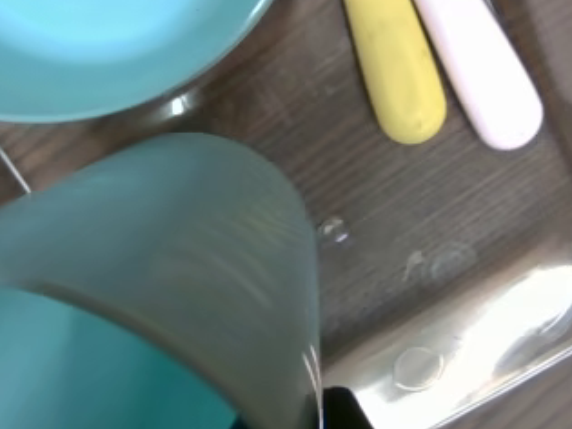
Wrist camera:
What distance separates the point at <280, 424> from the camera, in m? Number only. 0.080
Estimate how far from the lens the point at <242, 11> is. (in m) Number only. 0.129
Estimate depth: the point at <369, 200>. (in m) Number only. 0.201
